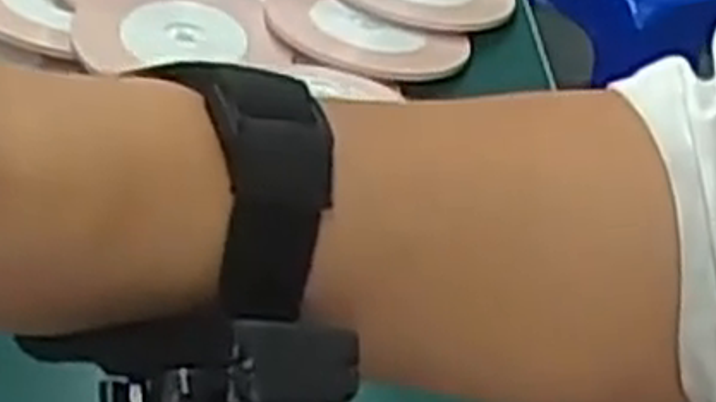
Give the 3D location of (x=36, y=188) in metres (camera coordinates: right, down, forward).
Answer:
(-0.050, -0.002, 0.211)

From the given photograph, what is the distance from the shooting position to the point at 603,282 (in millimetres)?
320

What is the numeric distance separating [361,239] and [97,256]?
0.06 metres

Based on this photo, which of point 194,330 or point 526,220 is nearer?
point 194,330

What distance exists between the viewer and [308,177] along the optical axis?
253 millimetres

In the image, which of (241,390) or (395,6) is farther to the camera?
(395,6)

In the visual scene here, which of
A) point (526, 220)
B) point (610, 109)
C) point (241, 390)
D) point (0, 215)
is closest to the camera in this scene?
point (0, 215)

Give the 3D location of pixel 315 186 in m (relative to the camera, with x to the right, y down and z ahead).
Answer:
(-0.008, -0.003, 0.254)

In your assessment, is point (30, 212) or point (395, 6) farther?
point (395, 6)

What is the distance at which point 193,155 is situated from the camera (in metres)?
0.24

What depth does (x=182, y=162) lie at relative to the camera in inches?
9.27

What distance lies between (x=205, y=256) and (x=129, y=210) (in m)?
0.02

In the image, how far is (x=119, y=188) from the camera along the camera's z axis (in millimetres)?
225

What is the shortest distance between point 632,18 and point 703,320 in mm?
1091

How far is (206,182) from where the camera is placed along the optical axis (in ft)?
0.78

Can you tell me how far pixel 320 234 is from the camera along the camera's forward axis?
10.18 inches

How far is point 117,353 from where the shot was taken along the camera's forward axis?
0.808 feet

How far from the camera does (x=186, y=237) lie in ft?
0.78

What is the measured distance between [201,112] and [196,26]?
0.39 metres

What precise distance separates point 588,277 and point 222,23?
0.35m

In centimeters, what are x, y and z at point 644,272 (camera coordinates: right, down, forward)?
(7.1, 1.8, 32.4)

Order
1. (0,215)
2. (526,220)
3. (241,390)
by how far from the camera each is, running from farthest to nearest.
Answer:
1. (526,220)
2. (241,390)
3. (0,215)
